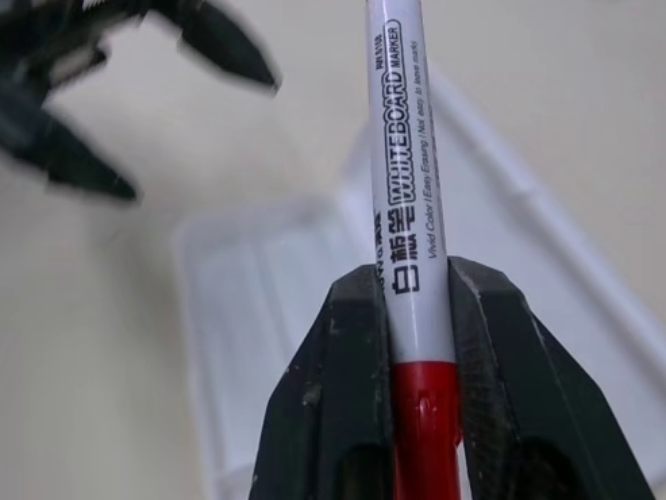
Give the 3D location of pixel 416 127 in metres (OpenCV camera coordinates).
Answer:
(0.017, -0.024, 0.103)

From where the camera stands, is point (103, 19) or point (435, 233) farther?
point (103, 19)

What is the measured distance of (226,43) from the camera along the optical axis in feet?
0.71

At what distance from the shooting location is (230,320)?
25.3 cm

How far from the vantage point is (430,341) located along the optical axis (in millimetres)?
84

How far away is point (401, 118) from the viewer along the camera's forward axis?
104mm

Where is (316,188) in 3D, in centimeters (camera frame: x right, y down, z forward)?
(-0.9, -3.6, 31.4)

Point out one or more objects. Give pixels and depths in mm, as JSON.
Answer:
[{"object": "red marker", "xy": [404, 156], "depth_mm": 101}]

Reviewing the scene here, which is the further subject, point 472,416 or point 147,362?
point 147,362

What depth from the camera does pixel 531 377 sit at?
0.06m

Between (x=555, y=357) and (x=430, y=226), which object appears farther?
(x=430, y=226)

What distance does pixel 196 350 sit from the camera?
0.793 ft

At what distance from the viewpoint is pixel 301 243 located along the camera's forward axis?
28.6 cm

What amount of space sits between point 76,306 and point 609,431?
0.25 metres

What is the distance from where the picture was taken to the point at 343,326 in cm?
7.4

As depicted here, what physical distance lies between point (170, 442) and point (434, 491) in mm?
163

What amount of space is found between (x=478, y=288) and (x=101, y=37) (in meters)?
0.19

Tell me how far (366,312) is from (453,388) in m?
0.02
